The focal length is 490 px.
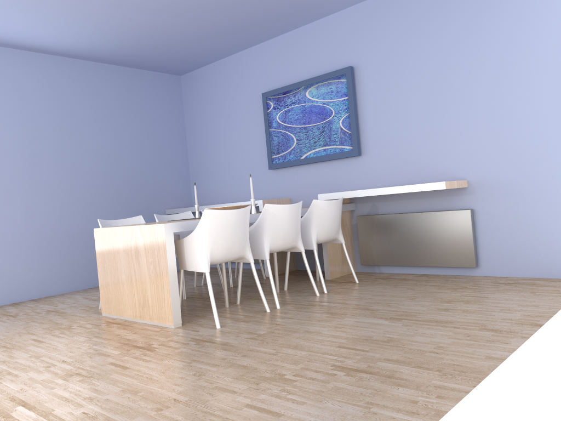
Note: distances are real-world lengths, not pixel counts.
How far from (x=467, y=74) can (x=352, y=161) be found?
1.38 meters

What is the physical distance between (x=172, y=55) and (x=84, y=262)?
2683 millimetres

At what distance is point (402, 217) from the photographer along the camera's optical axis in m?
4.60

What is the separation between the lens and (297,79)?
5.44 meters

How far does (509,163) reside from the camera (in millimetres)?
3998

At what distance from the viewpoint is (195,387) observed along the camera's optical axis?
2.17 meters

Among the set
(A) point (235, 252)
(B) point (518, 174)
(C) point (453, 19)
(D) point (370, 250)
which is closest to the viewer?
(A) point (235, 252)

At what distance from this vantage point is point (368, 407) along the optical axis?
1802mm

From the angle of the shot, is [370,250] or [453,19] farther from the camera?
[370,250]

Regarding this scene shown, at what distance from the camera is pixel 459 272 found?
4344 mm

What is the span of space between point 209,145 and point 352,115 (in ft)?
7.68

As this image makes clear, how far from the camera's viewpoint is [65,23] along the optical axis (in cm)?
469

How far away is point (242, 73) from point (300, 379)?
4.59 meters

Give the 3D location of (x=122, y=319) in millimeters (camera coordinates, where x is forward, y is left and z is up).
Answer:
(3772, 1227, -844)

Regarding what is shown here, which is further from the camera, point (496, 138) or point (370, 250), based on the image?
point (370, 250)

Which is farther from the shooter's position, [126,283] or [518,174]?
[518,174]

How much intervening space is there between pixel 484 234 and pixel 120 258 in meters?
3.01

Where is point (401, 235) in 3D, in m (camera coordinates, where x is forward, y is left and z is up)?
(4.62, -1.15, -0.24)

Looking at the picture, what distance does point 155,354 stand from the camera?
8.95 ft

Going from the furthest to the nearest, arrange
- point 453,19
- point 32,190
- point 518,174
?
point 32,190 → point 453,19 → point 518,174

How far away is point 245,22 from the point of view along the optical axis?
508 centimetres

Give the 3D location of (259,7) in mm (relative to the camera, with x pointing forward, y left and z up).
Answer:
(4714, 199, 1970)

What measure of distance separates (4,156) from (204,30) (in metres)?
2.48
